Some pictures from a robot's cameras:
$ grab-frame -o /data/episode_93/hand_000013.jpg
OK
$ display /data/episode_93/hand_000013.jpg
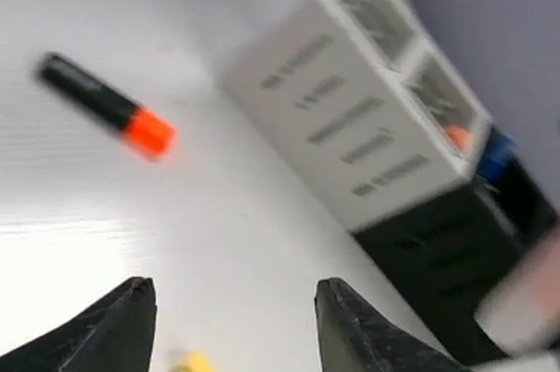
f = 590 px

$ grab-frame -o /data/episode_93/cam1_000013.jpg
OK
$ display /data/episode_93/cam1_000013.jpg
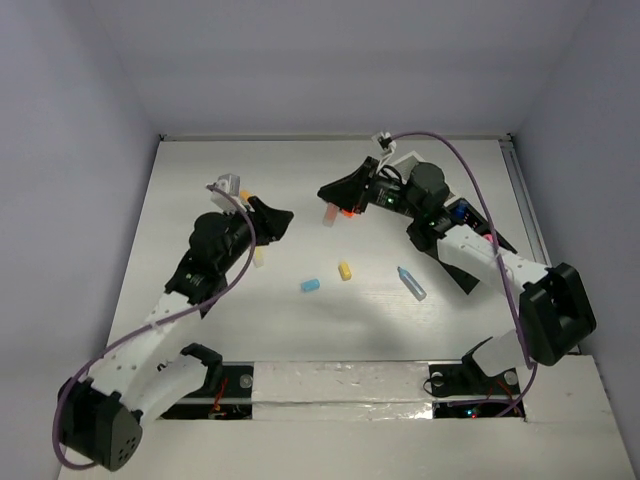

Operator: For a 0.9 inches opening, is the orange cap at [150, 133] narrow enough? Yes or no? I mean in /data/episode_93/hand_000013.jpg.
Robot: no
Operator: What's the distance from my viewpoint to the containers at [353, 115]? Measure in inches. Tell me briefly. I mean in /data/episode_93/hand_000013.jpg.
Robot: I'd estimate 18.9 inches.
